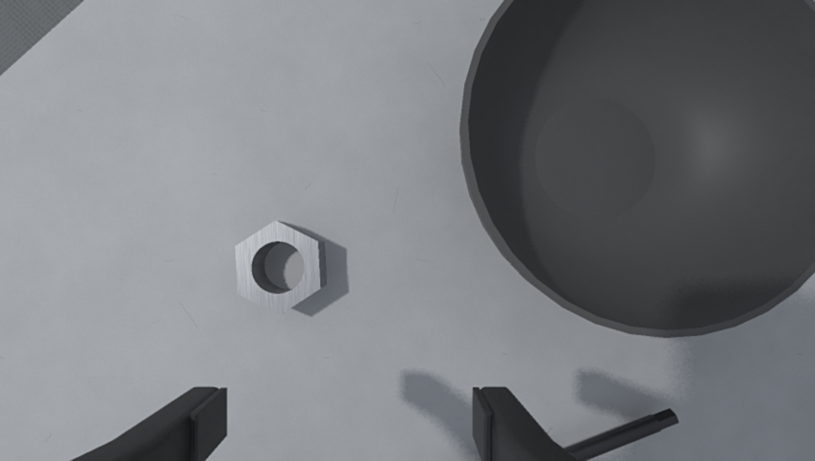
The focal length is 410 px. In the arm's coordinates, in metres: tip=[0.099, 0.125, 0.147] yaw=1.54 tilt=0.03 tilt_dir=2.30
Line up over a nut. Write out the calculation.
Nut: at (258, 278)
Spot straight below the gripper: (369, 331)
Error right in the picture ≈ -0.053 m
Error up in the picture ≈ 0.029 m
Picture right, in the arm's axes = (cos(yaw), sin(yaw)) = (cos(1.54), sin(1.54)) = (0.031, 1.000)
Picture up, in the arm's axes = (-sin(yaw), cos(yaw)) = (-1.000, 0.031)
Move = error right × picture right + error up × picture up = -0.053 × (0.031, 1.000) + 0.029 × (-1.000, 0.031) = (-0.031, -0.052) m
Target = tip + move = (0.099, 0.125) + (-0.031, -0.052) = (0.068, 0.073) m
Distance to move = √((-0.031)² + (-0.052)²) = 0.061 m
Already lined up (within 0.02 m)? 0.061 ≥ 0.02, so no
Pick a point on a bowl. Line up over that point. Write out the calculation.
Bowl: at (648, 156)
Spot straight below the gripper: (369, 331)
Error right in the picture ≈ 0.147 m
Error up in the picture ≈ 0.093 m
Picture right, in the arm's axes = (cos(yaw), sin(yaw)) = (cos(1.54), sin(1.54)) = (0.031, 1.000)
Picture up, in the arm's axes = (-sin(yaw), cos(yaw)) = (-1.000, 0.031)
Move = error right × picture right + error up × picture up = 0.147 × (0.031, 1.000) + 0.093 × (-1.000, 0.031) = (-0.088, 0.150) m
Target = tip + move = (0.099, 0.125) + (-0.088, 0.150) = (0.011, 0.275) m
Distance to move = √((-0.088)² + 0.150²) = 0.174 m
Already lined up (within 0.02 m)? 0.174 ≥ 0.02, so no
